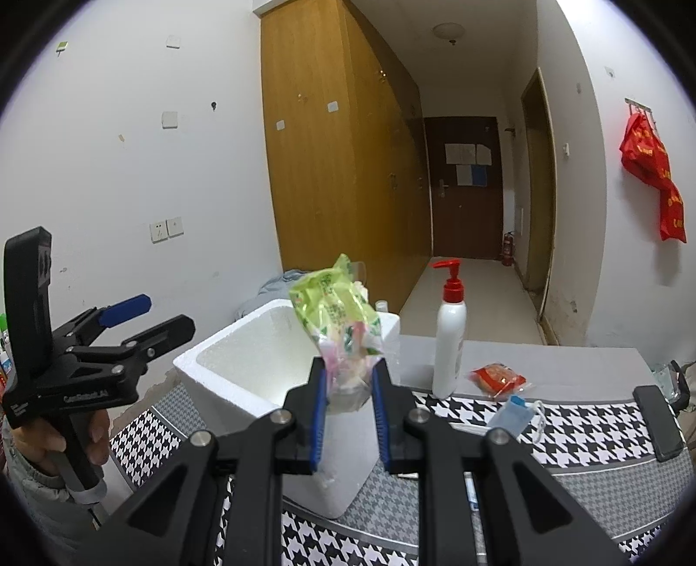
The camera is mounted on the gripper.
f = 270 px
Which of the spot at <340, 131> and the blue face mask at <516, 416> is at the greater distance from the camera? The spot at <340, 131>.
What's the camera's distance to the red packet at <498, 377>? 0.340 m.
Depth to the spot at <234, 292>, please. 1.355 m.
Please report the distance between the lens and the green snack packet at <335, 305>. 0.129 m.
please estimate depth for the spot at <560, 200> 1.279 m.
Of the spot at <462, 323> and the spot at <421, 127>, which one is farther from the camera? The spot at <421, 127>.
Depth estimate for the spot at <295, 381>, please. 0.367 m.
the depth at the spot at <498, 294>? 2.339 m.
